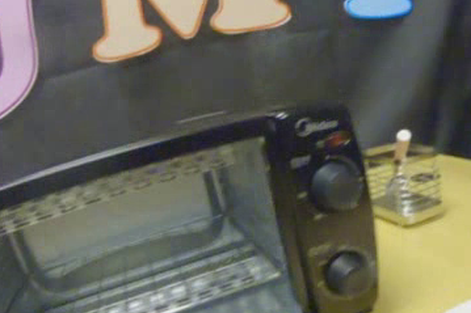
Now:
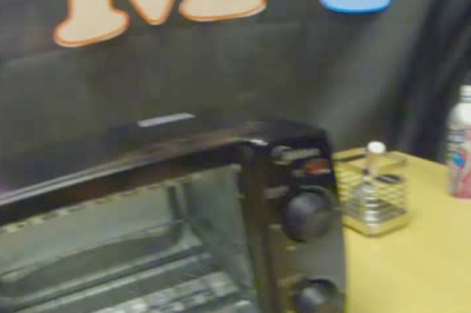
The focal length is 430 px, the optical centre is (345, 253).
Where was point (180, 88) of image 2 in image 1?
[216, 98]
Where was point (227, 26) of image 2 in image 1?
[258, 38]
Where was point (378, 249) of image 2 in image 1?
[414, 238]
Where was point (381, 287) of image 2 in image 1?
[416, 272]
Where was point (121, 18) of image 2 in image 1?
[155, 34]
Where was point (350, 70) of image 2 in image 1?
[381, 74]
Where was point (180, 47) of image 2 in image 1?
[214, 60]
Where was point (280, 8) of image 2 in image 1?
[306, 18]
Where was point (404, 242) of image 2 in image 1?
[440, 231]
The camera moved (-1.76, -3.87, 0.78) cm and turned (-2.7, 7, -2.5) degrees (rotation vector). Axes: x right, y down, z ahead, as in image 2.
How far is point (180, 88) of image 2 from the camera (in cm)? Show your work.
In image 1: (216, 98)
Lens distortion: too large to triangulate
Estimated depth ~ 63.7 cm
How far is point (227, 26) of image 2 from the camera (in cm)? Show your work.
In image 1: (258, 38)
Lens distortion: too large to triangulate
Estimated depth ~ 62.5 cm
